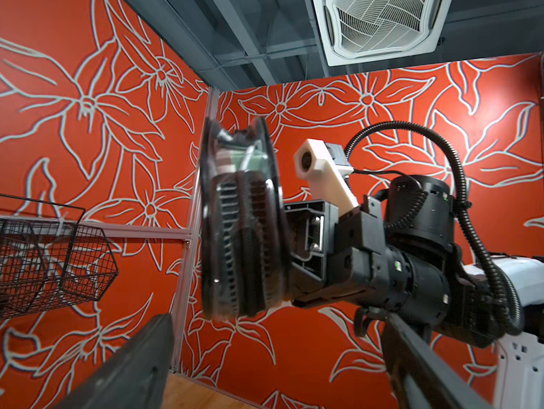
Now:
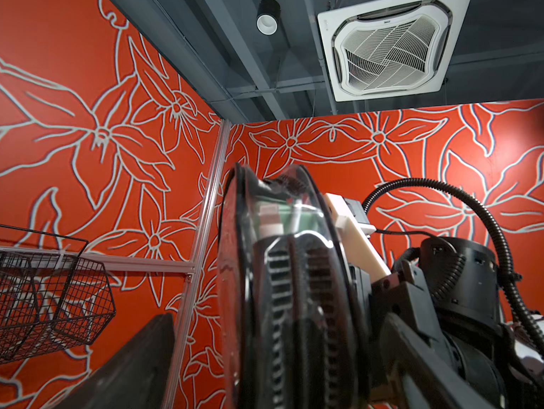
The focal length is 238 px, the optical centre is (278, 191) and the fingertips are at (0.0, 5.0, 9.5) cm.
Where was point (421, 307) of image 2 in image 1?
[371, 229]
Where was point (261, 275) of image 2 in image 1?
[214, 200]
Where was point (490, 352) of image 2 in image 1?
[440, 265]
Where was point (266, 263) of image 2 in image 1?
[218, 192]
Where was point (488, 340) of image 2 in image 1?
[440, 256]
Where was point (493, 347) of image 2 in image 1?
[444, 262]
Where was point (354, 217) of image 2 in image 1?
[332, 160]
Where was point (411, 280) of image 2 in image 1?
[366, 210]
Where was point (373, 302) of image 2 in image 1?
[337, 229]
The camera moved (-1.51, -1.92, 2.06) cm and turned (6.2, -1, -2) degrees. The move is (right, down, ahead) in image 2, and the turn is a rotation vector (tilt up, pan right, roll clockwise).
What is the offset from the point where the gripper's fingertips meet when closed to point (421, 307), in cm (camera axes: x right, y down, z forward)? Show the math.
Same point in image 1: (371, 229)
Lens distortion: small, but non-square pixels can throw off triangulation
Depth ≈ 13.2 cm
Right of the camera ≈ 7.9 cm
Down from the camera ≈ 6.0 cm
Offset = (right, down, depth) − fingertips = (7.9, 6.0, 13.2) − (0.0, 5.0, 9.5) = (7.9, 1.0, 3.7) cm
Would closing now pinch that exact spot? no
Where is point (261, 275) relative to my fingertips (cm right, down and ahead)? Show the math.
Same point in image 1: (214, 200)
Lens distortion: small, but non-square pixels can throw off triangulation
Depth ≈ 8.4 cm
Right of the camera ≈ -0.6 cm
Down from the camera ≈ 2.8 cm
Offset = (right, down, depth) − fingertips = (-0.6, 2.8, 8.4) − (0.0, 5.0, 9.5) = (-0.6, -2.2, -1.1) cm
Would closing now pinch that exact spot? no
